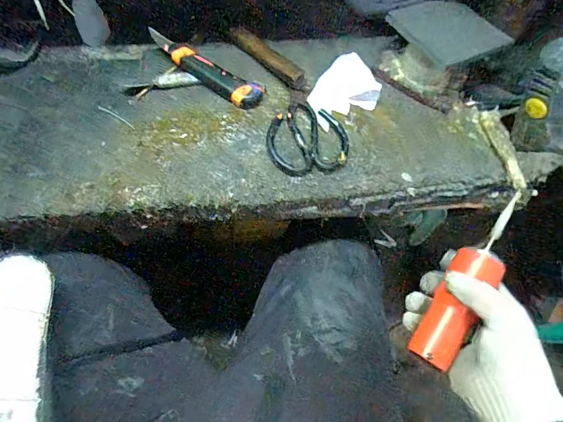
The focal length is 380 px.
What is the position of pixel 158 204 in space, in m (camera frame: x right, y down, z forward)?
(-0.149, -0.008, 0.445)

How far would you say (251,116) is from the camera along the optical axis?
0.495m

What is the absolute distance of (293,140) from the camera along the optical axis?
1.569ft

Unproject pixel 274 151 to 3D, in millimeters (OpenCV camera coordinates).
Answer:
(-10, -75, 471)

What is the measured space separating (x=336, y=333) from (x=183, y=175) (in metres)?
0.265

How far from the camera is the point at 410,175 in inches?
18.93

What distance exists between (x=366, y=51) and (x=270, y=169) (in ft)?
0.798

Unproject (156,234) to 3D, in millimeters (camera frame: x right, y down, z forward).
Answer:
(-157, 30, 464)

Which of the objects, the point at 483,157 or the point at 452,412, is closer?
the point at 452,412

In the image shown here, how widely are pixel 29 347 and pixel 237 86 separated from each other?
0.376 m

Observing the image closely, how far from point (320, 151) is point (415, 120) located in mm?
146

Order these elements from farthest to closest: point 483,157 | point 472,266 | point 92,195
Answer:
point 483,157 → point 92,195 → point 472,266

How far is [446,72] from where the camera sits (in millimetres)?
546

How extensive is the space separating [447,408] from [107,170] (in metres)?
0.478

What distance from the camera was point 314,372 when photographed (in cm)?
43.0

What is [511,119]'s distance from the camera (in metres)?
0.563

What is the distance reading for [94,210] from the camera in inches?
17.20

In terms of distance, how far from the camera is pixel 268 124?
1.608 ft

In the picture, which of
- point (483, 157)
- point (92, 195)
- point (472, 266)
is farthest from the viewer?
point (483, 157)

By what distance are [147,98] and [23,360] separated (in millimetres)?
344

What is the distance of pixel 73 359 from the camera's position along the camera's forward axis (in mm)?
382

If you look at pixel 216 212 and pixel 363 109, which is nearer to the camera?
pixel 216 212
